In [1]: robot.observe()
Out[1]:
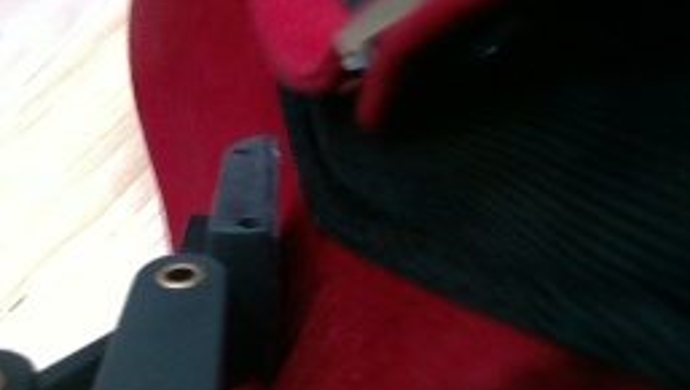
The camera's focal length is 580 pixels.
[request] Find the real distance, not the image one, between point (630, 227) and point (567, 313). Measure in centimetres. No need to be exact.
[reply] 1 centimeter
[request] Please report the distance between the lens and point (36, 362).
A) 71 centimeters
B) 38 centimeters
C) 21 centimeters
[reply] C
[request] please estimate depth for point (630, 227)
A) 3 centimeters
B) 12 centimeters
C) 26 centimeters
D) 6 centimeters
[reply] D
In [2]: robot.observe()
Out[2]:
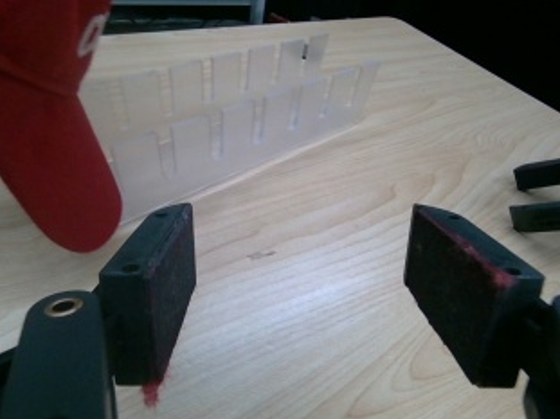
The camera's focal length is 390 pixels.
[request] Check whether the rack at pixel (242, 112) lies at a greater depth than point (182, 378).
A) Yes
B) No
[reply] A
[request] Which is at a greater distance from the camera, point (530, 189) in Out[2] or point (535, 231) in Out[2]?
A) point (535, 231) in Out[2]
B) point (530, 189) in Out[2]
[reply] B
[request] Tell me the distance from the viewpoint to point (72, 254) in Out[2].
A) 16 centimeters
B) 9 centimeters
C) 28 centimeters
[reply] C
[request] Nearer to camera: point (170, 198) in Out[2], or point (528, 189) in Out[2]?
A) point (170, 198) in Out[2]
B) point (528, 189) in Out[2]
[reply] A
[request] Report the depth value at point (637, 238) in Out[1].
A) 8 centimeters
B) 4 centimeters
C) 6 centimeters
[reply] C
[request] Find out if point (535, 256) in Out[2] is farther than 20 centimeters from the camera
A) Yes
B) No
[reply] A
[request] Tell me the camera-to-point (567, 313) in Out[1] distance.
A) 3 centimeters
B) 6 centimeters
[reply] B
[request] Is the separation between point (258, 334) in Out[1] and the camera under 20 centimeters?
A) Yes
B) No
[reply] A
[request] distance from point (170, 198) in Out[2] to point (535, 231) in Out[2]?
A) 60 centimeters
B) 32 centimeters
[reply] B
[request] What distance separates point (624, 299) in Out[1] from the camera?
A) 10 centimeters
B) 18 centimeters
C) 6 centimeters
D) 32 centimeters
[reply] C
